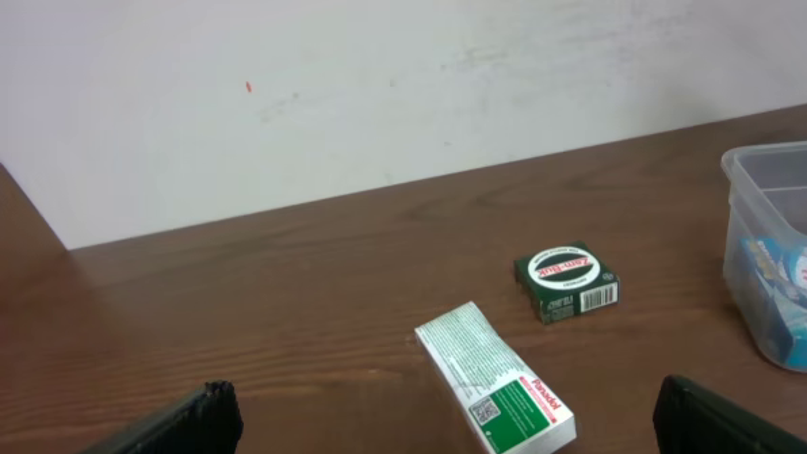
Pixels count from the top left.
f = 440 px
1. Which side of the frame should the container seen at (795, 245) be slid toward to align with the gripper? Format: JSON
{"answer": "left"}
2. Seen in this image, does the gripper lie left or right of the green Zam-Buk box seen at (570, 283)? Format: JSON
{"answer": "left"}
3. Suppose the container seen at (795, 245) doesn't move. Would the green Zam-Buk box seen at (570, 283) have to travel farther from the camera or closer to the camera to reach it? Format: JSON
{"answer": "closer"}
